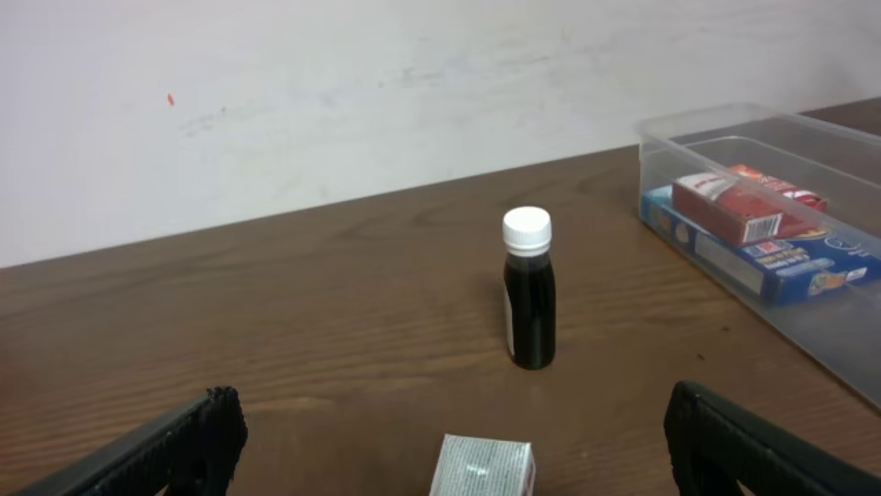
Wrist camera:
Suppose the camera sits at the origin with axes x right, y down, z forward. Where, in metres, is the red pack?
(0.215, -0.039, 0.358)
